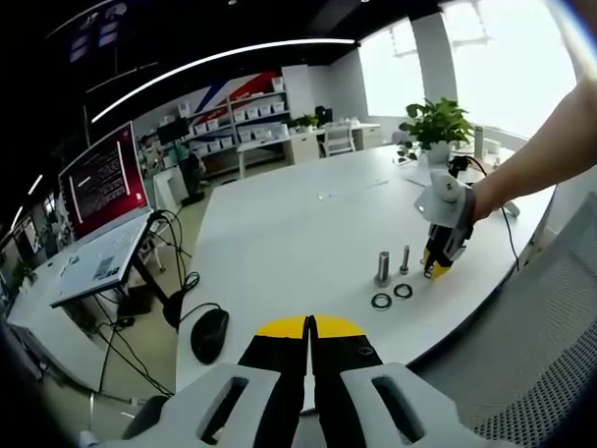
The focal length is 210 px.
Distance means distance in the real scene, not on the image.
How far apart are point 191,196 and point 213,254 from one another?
3759 mm

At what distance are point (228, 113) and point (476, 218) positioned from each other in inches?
223.29

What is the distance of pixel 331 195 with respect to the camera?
745 mm

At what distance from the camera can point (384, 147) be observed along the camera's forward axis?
4.311 ft

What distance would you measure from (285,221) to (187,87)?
583.0 cm

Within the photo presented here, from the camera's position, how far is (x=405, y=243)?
43.7 cm

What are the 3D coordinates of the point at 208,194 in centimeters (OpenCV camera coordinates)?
(-182.7, -60.3, 392.2)

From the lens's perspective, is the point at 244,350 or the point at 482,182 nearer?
the point at 482,182

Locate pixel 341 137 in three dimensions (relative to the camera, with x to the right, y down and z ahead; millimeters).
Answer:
(670, -1380, 3053)

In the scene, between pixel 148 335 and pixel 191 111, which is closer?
pixel 148 335

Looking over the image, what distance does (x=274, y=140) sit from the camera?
10.029 feet

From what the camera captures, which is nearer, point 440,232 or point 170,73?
point 440,232

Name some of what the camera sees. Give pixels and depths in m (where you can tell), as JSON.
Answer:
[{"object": "red-screened laptop", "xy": [97, 186]}, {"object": "potted plant", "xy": [435, 123], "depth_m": 0.777}]

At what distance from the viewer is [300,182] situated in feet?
3.08

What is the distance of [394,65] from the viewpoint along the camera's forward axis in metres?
2.59

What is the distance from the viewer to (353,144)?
10.870 ft

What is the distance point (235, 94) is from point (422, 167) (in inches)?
210.74

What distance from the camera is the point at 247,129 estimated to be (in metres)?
4.86
